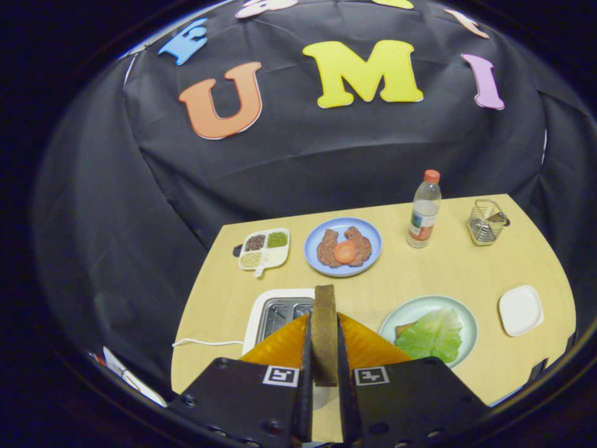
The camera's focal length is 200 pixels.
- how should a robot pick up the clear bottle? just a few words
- grip around the body, keep upright
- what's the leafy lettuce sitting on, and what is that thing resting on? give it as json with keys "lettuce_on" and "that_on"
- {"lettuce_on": "plate", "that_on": "table"}
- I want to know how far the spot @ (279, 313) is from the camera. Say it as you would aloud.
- Two hundred seventy-two millimetres
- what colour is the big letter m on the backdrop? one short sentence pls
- the letter m is yellow.
